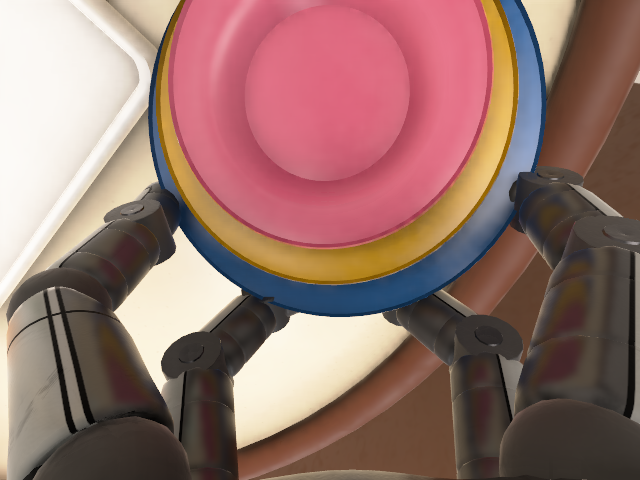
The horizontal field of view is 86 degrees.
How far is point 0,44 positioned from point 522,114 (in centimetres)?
25.2

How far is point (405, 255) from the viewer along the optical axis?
10.7 cm

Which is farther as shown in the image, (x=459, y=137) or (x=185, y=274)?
(x=185, y=274)

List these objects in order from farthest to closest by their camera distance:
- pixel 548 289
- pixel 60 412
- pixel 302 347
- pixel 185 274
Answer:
pixel 302 347 → pixel 185 274 → pixel 548 289 → pixel 60 412

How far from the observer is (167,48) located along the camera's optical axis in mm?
106

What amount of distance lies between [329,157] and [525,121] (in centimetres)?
5.8

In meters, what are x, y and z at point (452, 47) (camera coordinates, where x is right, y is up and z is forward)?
(0.035, 0.051, 0.091)

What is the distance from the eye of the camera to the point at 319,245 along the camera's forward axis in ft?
0.342

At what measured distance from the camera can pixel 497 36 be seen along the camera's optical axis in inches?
3.67

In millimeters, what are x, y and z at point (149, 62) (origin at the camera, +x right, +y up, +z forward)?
(-84, 88, 170)

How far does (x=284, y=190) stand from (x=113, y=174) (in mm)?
175

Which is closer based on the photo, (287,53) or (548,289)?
(548,289)

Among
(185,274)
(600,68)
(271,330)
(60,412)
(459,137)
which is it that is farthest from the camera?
(185,274)

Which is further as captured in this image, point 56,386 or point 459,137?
point 459,137

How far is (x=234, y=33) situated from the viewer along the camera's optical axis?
10.1cm

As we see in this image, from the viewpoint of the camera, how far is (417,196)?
99 millimetres

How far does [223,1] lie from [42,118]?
0.172 m

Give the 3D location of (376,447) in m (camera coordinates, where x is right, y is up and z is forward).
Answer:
(0.128, -0.468, 0.778)

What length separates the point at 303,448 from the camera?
368 mm

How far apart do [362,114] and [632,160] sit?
0.850 metres

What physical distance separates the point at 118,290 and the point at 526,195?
112mm

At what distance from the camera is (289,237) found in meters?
0.106

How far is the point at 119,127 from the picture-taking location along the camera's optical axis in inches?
7.22
